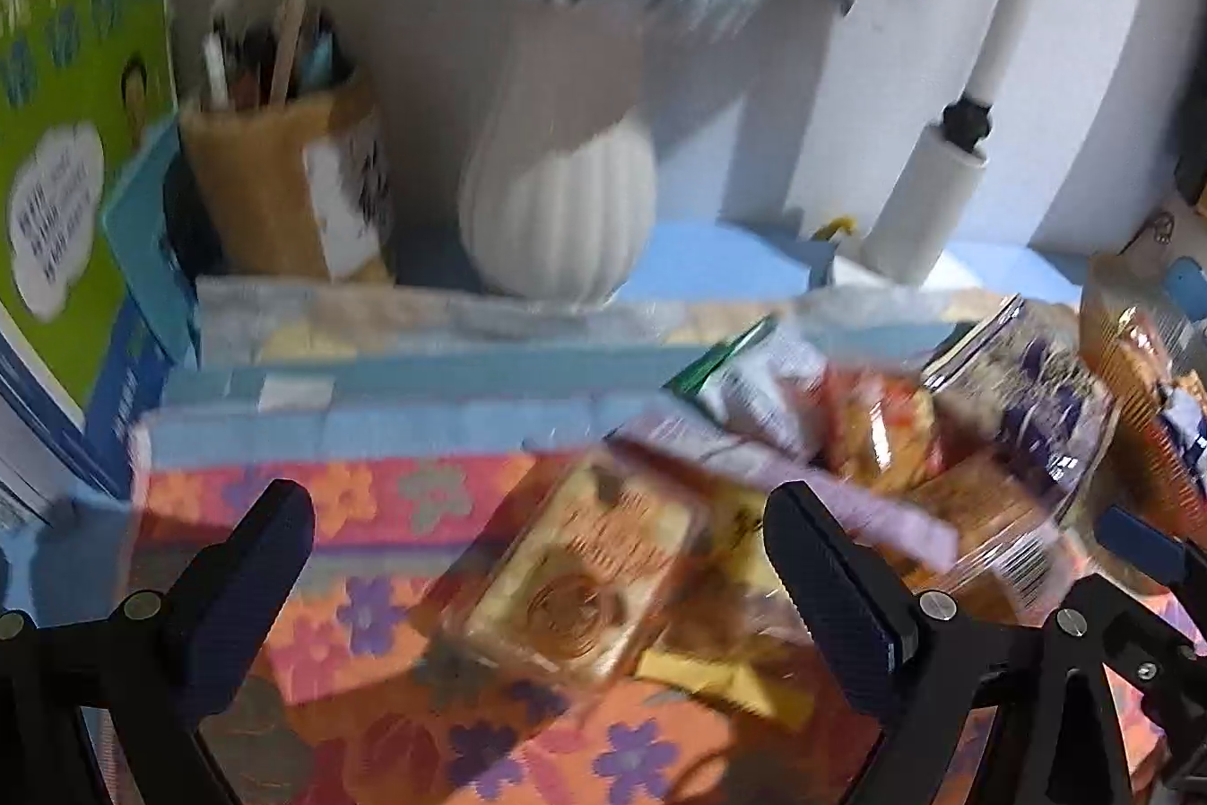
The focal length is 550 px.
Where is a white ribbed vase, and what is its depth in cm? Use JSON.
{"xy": [560, 179], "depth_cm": 20.8}
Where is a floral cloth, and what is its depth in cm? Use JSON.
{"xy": [395, 750], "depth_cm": 13.5}
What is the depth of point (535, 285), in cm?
24.4
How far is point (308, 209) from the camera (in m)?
0.21
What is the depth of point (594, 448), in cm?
21.9
